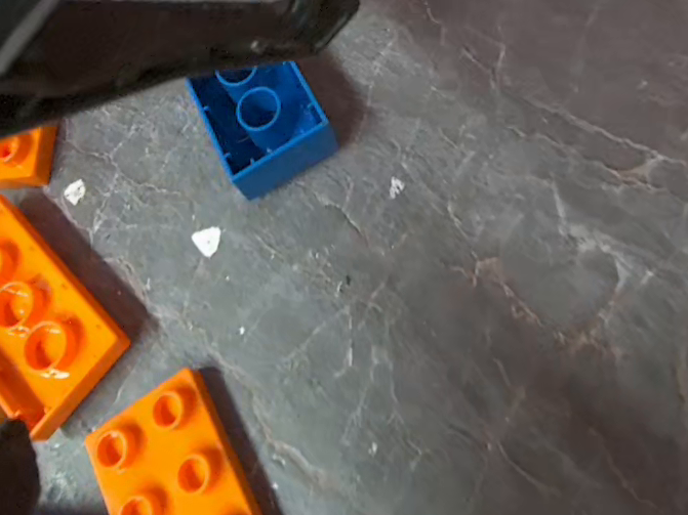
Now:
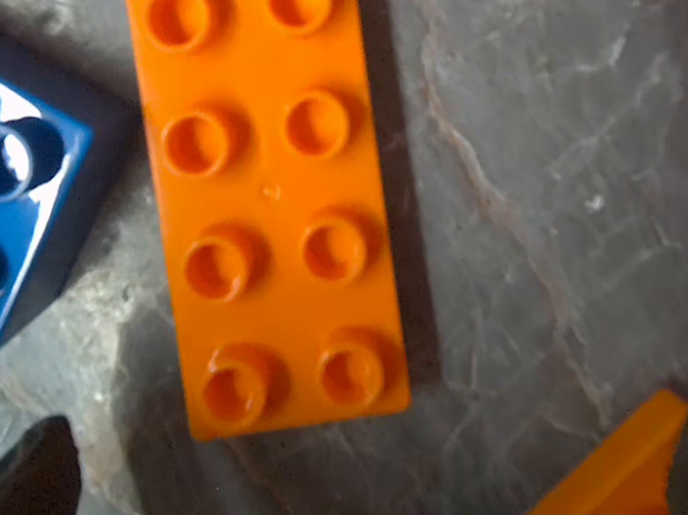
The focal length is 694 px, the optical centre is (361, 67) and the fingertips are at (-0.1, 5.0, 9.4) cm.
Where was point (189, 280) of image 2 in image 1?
out of view
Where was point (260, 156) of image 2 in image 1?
[173, 506]
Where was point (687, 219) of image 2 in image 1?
[426, 432]
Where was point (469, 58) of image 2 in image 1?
[278, 400]
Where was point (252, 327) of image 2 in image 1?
out of view
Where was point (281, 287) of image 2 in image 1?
out of view
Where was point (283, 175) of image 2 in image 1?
[186, 511]
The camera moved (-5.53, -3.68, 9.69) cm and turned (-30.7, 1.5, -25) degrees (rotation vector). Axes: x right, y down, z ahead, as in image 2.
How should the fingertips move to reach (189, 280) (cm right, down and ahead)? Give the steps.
Same point in image 1: out of view, so can't triangulate
Depth ≈ 9.3 cm
Right of the camera ≈ -2.3 cm
Down from the camera ≈ 2.7 cm
Offset = (right, down, depth) - fingertips = (-2.3, 2.7, 9.3) - (-0.1, 5.0, 9.4) = (-2.2, -2.3, -0.1) cm
Between the fingers? no
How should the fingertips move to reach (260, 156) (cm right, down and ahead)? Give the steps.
Same point in image 1: (173, 506)
Lens distortion: small, but non-square pixels can throw off triangulation
Depth ≈ 9.6 cm
Right of the camera = (x - centre x) * depth / focal length = (260 - 361) * 9.6 / 694 = -1.4 cm
Down from the camera = (y - centre y) * depth / focal length = (156 - 67) * 9.6 / 694 = 1.2 cm
Offset = (right, down, depth) - fingertips = (-1.4, 1.2, 9.6) - (-0.1, 5.0, 9.4) = (-1.3, -3.8, 0.2) cm
Between the fingers? no
